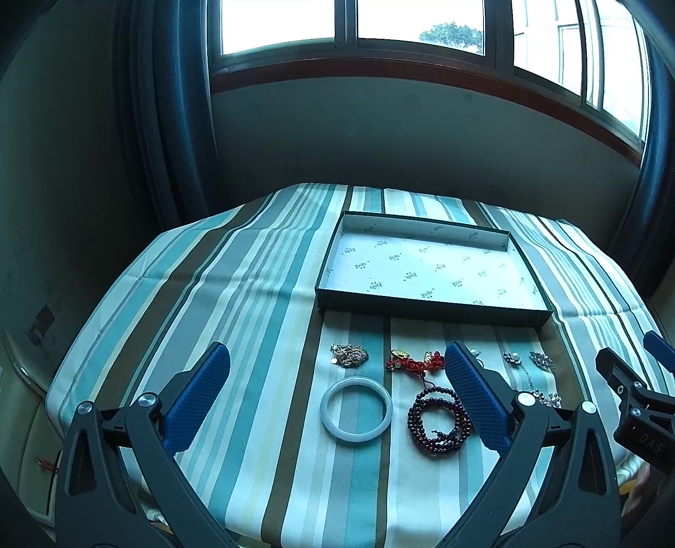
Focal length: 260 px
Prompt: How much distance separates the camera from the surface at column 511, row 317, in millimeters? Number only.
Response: 279

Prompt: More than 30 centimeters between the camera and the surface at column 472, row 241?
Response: Yes

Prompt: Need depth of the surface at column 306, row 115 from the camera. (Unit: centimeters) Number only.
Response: 75.9

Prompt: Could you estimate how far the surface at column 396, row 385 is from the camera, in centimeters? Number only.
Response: 24.4

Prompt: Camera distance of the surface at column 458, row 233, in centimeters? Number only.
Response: 44.2

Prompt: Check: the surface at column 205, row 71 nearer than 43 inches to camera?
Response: Yes

